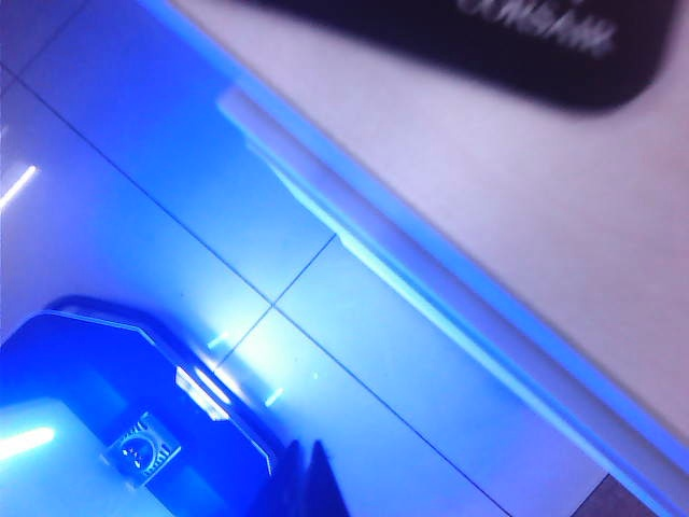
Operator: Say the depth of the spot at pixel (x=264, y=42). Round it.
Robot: Approx. 10 centimetres.
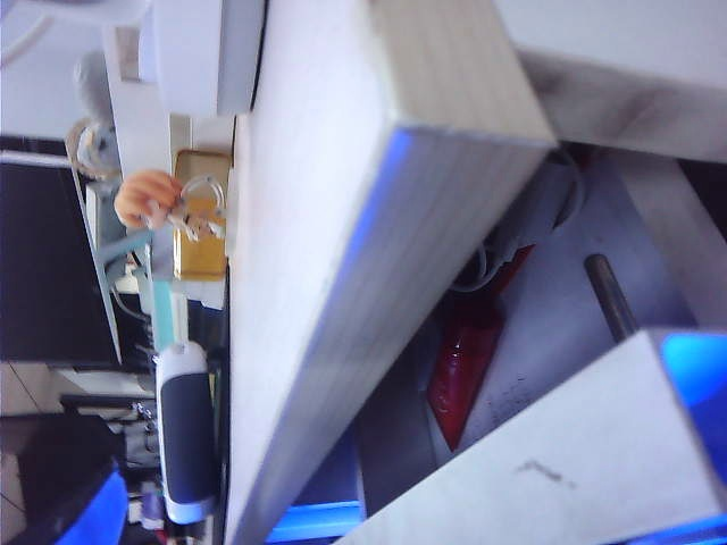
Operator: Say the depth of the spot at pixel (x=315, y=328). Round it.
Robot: Approx. 11 centimetres.
